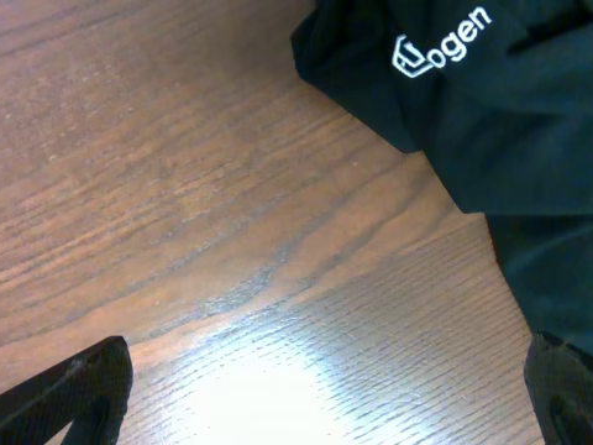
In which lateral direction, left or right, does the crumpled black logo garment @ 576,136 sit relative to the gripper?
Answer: Right
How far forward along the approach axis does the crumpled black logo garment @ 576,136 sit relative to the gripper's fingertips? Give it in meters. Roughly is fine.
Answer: Approx. 0.14 meters
